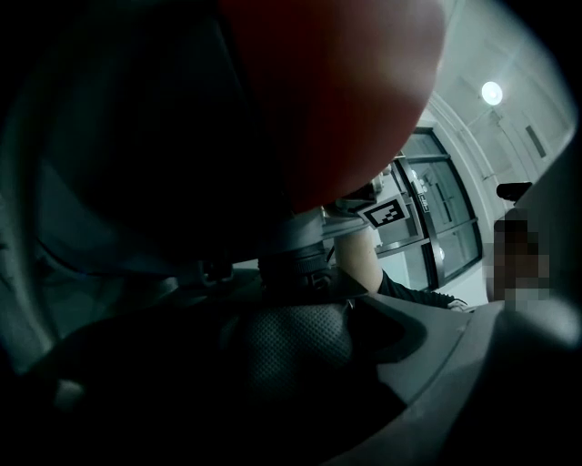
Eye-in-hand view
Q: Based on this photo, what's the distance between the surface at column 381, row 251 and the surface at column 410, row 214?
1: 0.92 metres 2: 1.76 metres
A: 1: 0.92 metres
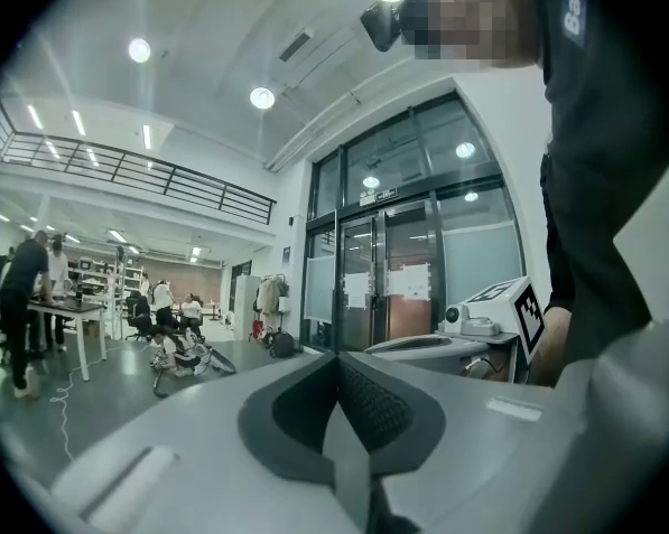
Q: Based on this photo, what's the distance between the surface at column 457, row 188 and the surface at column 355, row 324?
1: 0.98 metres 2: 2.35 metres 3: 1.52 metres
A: 2: 2.35 metres
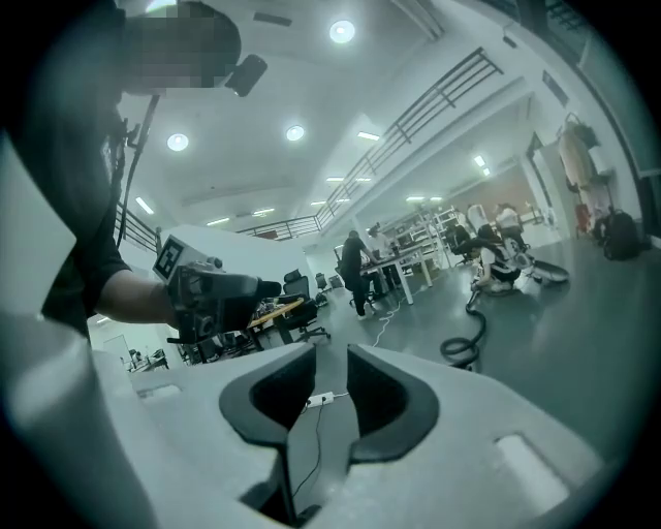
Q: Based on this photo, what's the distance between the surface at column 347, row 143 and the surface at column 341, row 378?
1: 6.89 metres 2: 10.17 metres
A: 1: 6.89 metres
